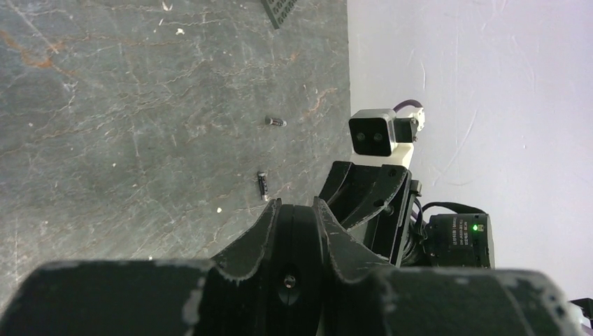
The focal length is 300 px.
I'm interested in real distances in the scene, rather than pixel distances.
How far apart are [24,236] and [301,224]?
0.727 ft

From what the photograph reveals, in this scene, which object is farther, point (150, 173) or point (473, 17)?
point (473, 17)

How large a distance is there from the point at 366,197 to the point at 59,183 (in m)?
0.235

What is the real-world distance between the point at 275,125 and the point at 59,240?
0.307 metres

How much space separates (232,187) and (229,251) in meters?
0.309

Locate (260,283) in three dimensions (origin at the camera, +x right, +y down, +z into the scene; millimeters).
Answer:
(-9, 26, 66)

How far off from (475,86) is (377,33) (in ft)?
0.873

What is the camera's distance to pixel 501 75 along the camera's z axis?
0.638 meters

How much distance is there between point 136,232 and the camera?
27.6 cm

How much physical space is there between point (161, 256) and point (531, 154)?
71.8 centimetres

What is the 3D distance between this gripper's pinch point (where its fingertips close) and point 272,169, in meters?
0.317

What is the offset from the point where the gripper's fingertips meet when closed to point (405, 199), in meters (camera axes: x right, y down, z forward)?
(0.090, 0.007, 0.104)

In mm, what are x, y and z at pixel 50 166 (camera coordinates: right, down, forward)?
(-184, -1, 219)

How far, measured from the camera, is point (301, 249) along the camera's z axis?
0.088 m

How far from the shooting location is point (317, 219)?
0.109 m

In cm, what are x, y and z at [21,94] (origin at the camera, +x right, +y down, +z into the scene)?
(-19.2, -5.0, 20.4)

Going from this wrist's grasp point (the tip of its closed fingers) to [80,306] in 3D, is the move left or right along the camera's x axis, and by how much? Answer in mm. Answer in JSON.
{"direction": "left", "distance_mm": 21}

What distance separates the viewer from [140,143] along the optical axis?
27.8cm

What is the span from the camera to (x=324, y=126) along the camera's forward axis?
24.47 inches

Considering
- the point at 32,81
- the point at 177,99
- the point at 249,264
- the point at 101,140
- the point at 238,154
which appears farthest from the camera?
the point at 238,154

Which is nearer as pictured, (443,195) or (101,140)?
(101,140)

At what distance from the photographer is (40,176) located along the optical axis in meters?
0.214

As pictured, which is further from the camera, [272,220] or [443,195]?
[443,195]

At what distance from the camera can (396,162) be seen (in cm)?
28.0

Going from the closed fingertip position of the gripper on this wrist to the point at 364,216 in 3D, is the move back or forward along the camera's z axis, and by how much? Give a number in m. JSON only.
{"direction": "forward", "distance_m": 0.076}

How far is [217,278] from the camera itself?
1.58 inches

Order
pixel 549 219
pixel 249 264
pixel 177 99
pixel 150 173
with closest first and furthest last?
pixel 249 264
pixel 150 173
pixel 177 99
pixel 549 219
